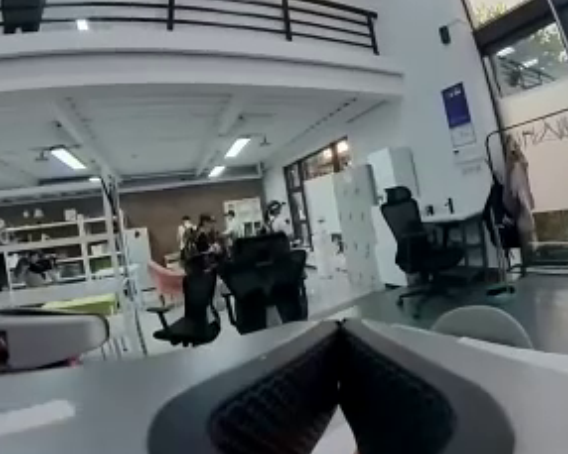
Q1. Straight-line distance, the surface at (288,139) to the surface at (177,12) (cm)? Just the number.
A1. 320.4

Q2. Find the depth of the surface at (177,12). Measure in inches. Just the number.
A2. 94.3

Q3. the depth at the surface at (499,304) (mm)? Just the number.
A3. 2017

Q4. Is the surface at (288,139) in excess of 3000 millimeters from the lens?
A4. yes

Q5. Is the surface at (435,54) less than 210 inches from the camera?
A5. yes

